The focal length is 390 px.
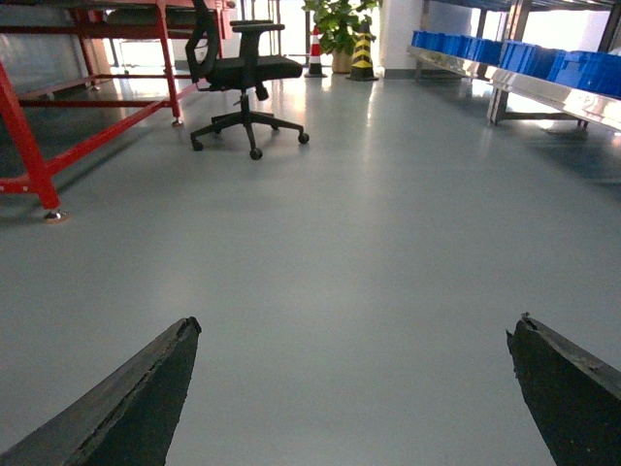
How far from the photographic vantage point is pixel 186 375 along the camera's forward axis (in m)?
0.096

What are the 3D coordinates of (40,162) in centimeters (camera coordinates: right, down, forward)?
(-95.6, -27.1, 134.7)

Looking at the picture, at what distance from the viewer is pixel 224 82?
76.67 inches

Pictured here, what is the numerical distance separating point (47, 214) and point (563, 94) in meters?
2.238

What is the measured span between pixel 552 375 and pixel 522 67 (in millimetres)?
2524

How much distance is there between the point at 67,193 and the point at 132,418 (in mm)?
1899

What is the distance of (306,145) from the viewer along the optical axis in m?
2.258

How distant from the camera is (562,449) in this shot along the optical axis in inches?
3.24

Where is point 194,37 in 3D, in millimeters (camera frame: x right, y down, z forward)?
(-595, -1000, 1904)

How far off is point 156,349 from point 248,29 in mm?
1986

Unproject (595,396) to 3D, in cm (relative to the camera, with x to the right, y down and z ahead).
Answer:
(5.2, 2.9, 7.1)

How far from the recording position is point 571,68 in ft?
5.748

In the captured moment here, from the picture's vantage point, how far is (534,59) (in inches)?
80.64

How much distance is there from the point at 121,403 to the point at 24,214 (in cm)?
178.5

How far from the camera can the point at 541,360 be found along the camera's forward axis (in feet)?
0.280

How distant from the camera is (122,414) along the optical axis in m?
0.072

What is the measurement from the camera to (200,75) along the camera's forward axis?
1940mm
